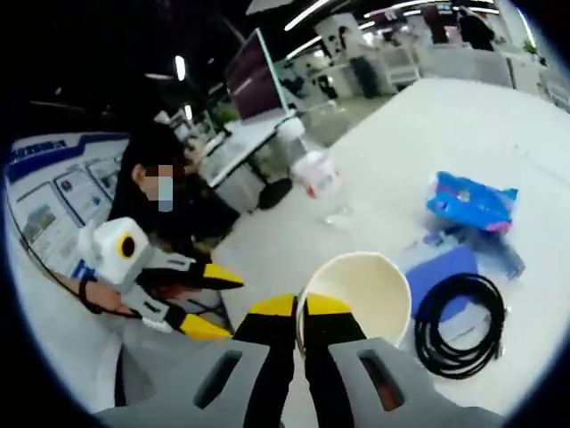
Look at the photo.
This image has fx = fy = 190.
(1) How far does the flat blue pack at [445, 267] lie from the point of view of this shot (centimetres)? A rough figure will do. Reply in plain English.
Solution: Close to 15 cm.
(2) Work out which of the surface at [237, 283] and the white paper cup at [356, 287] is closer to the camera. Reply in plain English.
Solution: The white paper cup at [356, 287], by the look of it.
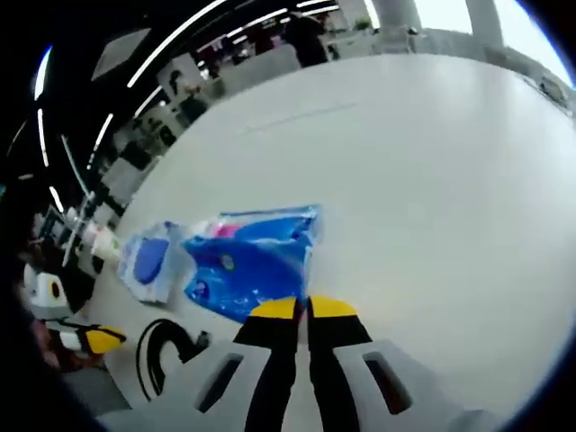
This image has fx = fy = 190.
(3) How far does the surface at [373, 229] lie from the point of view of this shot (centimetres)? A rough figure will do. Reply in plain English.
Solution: Close to 15 cm.
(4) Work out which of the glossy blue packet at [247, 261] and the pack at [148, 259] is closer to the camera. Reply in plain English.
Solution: The glossy blue packet, by the look of it.
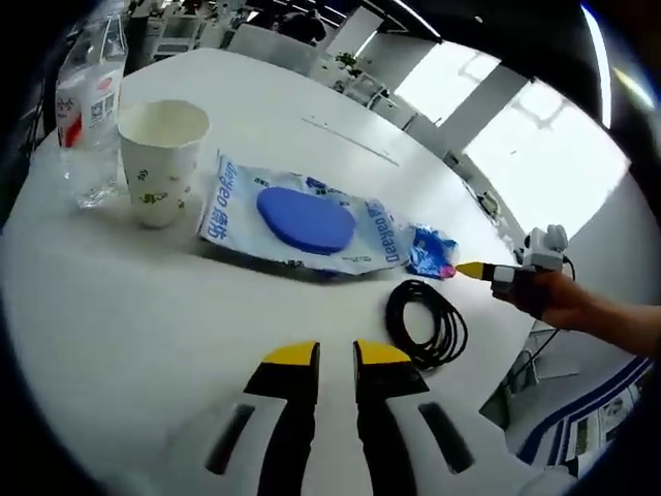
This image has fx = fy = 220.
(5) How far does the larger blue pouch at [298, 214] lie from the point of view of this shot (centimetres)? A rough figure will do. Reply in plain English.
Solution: Close to 21 cm.
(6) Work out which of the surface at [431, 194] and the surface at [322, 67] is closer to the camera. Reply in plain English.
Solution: The surface at [431, 194], by the look of it.
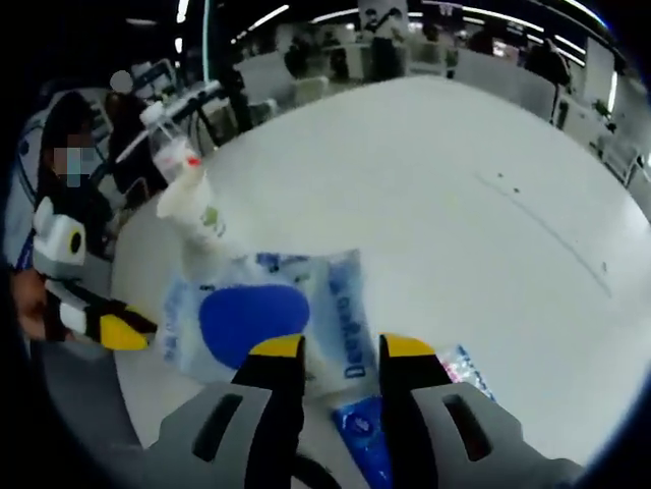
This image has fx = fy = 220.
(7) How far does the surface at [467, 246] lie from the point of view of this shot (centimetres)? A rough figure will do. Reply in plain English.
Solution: Close to 18 cm.
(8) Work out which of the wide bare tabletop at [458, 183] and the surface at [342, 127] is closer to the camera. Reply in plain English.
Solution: The wide bare tabletop at [458, 183], by the look of it.
